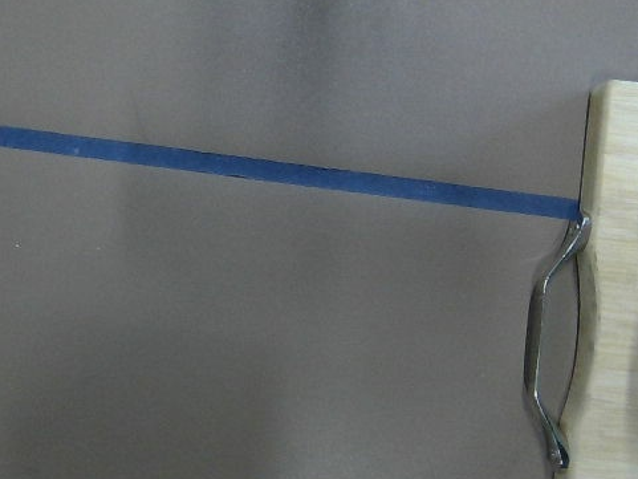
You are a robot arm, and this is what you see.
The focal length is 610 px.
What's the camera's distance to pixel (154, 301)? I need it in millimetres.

Roughly 287mm from the viewpoint.

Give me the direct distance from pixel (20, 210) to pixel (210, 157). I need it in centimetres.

Roughly 9.3cm.

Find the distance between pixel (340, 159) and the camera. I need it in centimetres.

Pixel (340, 159) sits about 29.2cm away.

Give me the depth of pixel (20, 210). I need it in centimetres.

Its depth is about 28.3cm.

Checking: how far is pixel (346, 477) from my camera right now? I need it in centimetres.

Maybe 29.1cm.

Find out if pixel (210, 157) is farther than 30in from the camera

No

